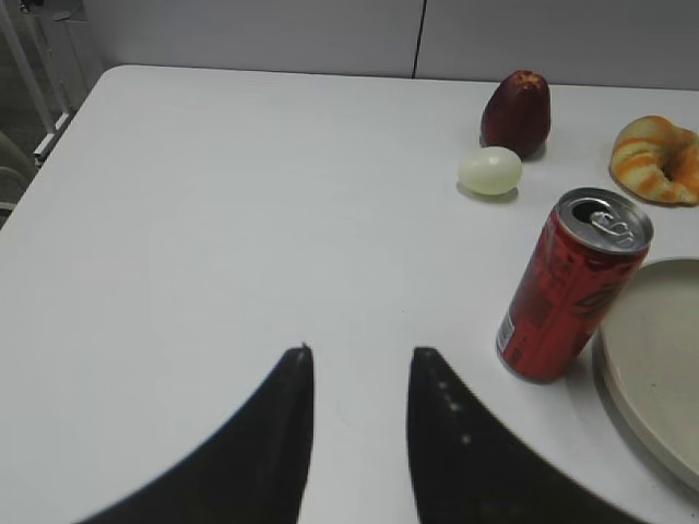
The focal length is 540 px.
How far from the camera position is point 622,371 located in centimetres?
36.6

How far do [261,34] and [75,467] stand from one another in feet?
1.587

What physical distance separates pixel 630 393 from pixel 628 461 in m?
0.045

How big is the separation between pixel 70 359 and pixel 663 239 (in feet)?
1.598

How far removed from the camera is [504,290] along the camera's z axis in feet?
1.393

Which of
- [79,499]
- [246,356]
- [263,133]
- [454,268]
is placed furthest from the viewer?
[263,133]

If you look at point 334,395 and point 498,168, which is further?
point 498,168

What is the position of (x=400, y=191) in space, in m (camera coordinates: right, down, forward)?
(0.047, -0.049, 0.502)

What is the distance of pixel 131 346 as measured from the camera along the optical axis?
14.88 inches

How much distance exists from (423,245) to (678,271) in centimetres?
19.6

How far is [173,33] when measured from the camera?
0.623 meters

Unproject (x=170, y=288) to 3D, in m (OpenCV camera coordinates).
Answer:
(-0.137, 0.034, 0.414)

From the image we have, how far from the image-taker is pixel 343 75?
0.656 m

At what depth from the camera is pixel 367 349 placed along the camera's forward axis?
38.1 centimetres

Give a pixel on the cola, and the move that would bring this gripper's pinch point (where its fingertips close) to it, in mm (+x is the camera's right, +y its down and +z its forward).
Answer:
(570, 285), offset (120, -12, 181)

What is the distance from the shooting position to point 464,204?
0.494 meters

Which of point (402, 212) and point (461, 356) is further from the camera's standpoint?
point (402, 212)

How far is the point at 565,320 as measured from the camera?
31.8 cm
